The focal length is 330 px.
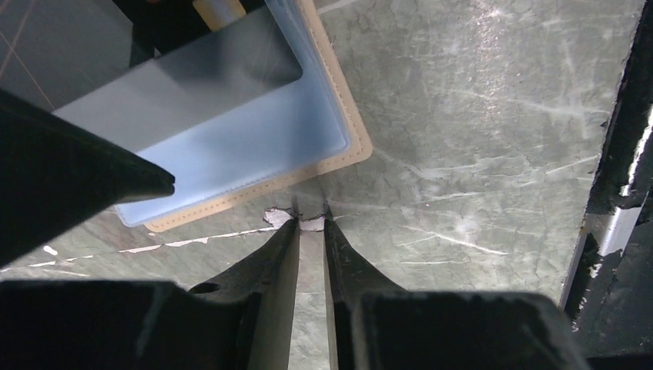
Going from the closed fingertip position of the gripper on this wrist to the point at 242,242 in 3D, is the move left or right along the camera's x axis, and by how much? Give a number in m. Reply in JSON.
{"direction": "left", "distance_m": 0.034}

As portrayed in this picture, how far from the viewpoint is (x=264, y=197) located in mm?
143

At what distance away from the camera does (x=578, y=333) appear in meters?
0.194

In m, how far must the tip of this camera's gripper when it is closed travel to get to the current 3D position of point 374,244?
0.032

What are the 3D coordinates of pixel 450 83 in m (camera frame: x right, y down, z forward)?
(0.041, -0.034, 0.109)

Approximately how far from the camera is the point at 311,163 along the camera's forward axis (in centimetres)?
13.1

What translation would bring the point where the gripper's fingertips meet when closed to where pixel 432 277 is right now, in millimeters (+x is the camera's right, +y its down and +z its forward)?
(61, 29, 22)

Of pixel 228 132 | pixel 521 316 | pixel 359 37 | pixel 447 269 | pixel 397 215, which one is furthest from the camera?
pixel 447 269

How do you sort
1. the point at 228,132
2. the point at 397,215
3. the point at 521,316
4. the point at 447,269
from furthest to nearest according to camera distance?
the point at 447,269 > the point at 397,215 > the point at 228,132 > the point at 521,316

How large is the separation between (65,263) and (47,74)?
11.2cm

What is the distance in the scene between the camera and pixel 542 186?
0.436 ft

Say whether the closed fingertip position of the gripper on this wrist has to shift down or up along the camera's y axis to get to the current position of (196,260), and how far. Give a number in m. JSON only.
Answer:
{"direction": "down", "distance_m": 0.021}

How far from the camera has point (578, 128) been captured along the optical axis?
117mm

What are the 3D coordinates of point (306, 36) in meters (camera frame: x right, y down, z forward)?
(-0.006, -0.047, 0.103)

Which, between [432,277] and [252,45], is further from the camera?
[432,277]

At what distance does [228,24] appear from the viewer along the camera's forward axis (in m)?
0.101

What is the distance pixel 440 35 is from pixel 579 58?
0.146ft

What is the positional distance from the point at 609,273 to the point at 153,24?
22.1 cm

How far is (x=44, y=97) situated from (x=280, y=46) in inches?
3.54

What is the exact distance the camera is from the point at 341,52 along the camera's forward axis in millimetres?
105

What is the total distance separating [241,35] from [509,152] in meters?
0.103

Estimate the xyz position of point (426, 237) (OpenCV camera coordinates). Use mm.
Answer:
(47, 23, 153)

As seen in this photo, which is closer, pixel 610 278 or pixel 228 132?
pixel 228 132

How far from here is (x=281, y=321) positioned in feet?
0.304

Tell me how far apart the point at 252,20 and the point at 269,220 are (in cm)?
8.3

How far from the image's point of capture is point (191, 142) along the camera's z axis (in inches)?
5.01
